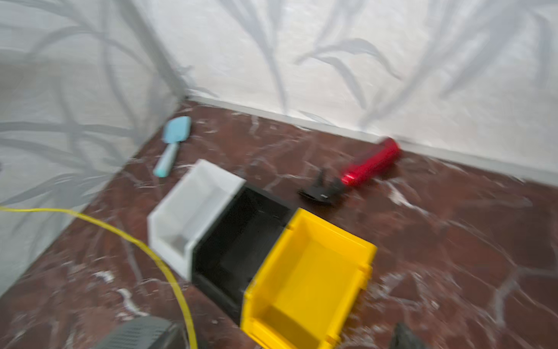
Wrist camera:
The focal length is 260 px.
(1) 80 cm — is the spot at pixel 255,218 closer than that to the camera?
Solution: Yes.
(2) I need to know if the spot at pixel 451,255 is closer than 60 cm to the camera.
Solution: Yes.
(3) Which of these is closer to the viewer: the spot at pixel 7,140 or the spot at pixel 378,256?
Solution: The spot at pixel 378,256.
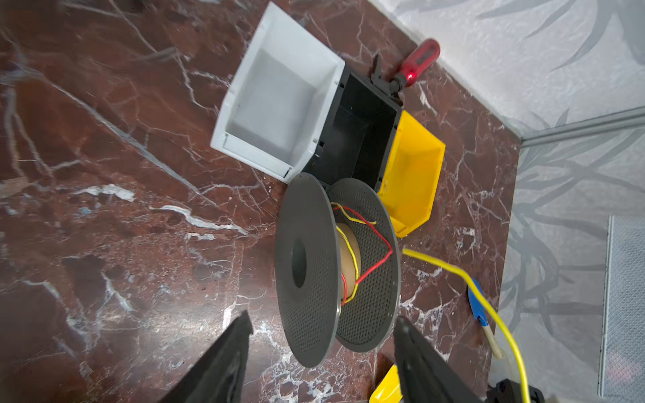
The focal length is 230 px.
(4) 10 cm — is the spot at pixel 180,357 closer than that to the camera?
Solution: No.
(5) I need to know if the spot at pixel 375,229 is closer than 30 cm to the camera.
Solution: Yes.
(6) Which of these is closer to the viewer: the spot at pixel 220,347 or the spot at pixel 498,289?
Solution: The spot at pixel 220,347.
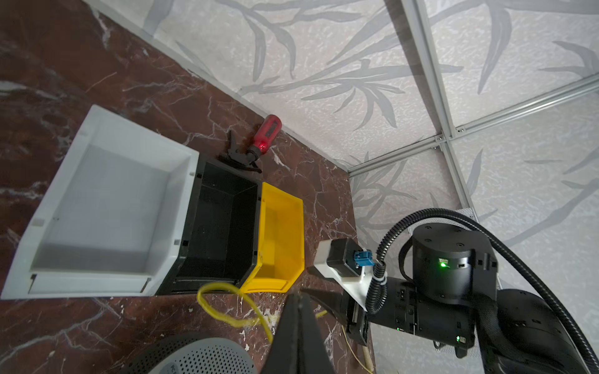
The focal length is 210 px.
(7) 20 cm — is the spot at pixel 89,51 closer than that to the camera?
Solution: No.
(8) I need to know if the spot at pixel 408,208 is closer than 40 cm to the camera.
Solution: No.
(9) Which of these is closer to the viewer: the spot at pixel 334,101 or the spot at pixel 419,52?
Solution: The spot at pixel 419,52.
